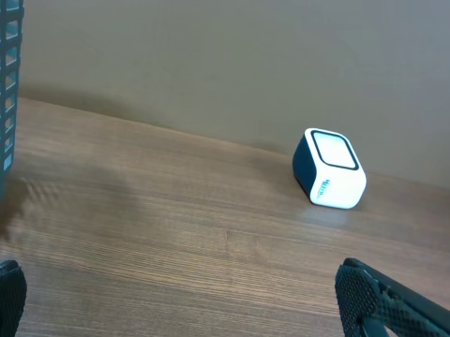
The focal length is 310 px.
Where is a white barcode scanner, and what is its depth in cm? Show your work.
Location: (326, 165)
Opposite edges: (293, 161), (364, 176)
Size in pixels = sqrt((364 - 293)**2 + (176 - 161)**2) = 73 px
Physical size ~ 11.4 cm
Depth = focal length * physical size / size in pixels = 310 * 11.4 / 73 = 48.4 cm
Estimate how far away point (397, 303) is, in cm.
7.1
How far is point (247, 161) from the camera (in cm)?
56.8
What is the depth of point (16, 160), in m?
0.41
